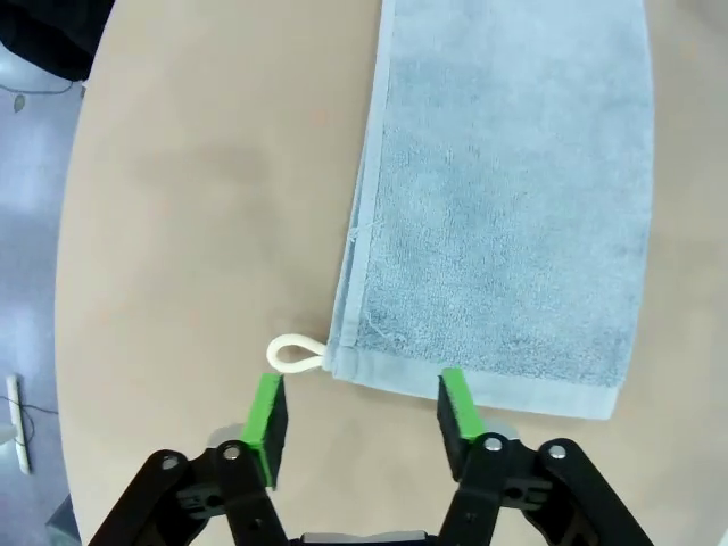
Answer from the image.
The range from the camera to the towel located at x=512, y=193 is 8 in.
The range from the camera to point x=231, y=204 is 8 in.
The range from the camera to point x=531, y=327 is 8 in.
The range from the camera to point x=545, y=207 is 8 in.
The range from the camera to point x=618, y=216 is 8 in.
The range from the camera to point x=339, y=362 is 9 in.
